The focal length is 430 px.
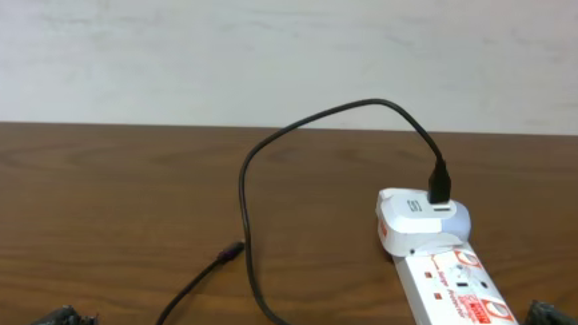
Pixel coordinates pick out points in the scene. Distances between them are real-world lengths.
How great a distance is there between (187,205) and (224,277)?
0.12 m

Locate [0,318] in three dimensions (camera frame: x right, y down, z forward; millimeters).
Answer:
(-210, 114, 309)

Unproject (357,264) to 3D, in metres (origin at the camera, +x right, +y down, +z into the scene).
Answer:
(0.058, 0.086, 0.364)

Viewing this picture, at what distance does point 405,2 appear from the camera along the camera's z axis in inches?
21.70

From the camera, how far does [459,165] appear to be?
538 mm

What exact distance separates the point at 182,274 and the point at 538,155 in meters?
0.48

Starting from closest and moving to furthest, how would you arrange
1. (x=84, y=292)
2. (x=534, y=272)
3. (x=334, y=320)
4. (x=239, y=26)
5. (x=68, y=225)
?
1. (x=334, y=320)
2. (x=84, y=292)
3. (x=534, y=272)
4. (x=68, y=225)
5. (x=239, y=26)

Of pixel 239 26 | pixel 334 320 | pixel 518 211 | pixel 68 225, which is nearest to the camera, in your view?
pixel 334 320

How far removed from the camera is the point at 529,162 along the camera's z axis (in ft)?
1.80

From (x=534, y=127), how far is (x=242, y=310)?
52.7cm

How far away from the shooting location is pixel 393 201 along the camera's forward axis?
0.36m

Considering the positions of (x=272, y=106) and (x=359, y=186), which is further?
(x=272, y=106)

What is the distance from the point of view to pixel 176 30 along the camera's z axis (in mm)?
560

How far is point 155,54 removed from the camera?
1.875 feet

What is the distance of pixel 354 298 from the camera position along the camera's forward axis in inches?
12.93

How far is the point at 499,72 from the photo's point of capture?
592 mm

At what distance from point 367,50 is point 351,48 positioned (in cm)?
2.1

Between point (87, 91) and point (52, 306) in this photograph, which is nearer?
point (52, 306)

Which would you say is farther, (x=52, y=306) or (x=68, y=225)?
(x=68, y=225)

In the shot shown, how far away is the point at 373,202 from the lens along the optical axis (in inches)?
17.75

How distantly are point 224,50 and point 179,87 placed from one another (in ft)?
0.27

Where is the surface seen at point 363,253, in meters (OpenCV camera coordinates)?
(0.066, 0.080, 0.376)

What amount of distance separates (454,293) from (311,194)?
198mm
